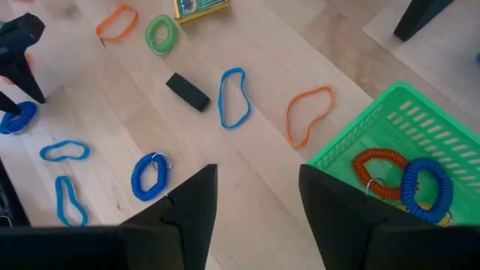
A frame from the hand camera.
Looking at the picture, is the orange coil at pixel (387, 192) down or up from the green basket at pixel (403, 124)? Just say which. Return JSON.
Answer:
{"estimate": "down"}
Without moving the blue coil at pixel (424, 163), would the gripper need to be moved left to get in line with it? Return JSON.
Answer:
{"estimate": false}
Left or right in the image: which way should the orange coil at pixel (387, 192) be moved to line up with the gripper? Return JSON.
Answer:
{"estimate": "left"}
